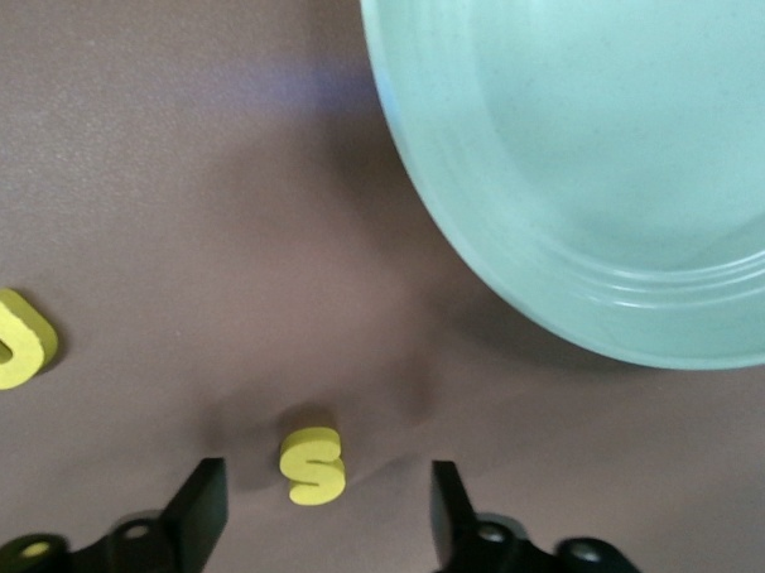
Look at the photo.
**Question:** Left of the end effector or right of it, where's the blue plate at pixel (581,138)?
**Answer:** right

